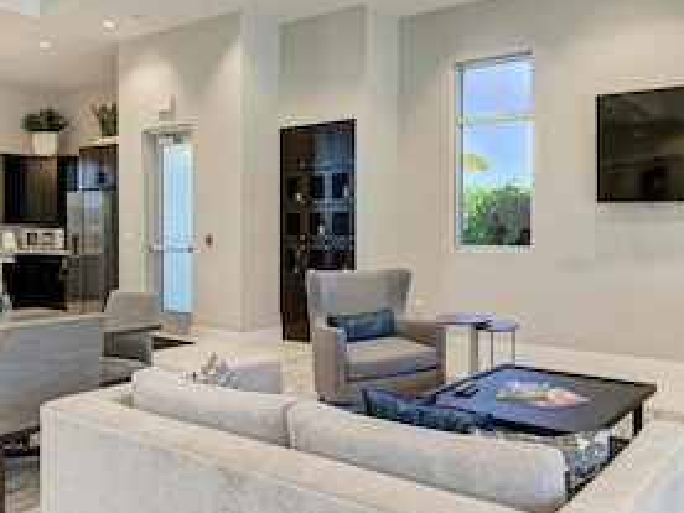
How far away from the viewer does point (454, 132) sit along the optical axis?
635 centimetres

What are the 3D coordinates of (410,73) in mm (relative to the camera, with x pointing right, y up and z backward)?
(752, 1935, -6717)

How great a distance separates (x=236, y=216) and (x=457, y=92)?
2667mm

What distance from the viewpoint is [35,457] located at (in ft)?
13.6

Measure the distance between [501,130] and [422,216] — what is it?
1251 mm

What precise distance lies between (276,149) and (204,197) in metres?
0.93

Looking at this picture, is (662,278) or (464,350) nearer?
(662,278)

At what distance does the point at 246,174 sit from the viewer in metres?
7.21

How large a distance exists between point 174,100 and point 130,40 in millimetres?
1167

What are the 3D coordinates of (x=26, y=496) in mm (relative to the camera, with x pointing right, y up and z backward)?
(-1440, -1141, -3631)

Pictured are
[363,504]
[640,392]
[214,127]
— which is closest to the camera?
[363,504]

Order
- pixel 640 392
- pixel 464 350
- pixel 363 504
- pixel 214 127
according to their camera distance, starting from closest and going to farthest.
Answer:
pixel 363 504, pixel 640 392, pixel 464 350, pixel 214 127

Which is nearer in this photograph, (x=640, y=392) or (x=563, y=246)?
(x=640, y=392)

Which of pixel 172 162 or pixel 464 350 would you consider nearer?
pixel 464 350

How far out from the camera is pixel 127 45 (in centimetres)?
846

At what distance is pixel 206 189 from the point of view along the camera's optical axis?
7.59 meters

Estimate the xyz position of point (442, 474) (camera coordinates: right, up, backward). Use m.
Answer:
(0.25, -0.52, -1.57)

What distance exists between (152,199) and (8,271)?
333cm

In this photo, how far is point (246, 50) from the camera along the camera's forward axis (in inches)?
281

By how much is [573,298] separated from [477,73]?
2457 mm

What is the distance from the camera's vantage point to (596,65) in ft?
17.1

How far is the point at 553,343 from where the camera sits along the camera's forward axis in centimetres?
563

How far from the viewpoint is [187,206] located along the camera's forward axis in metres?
8.14
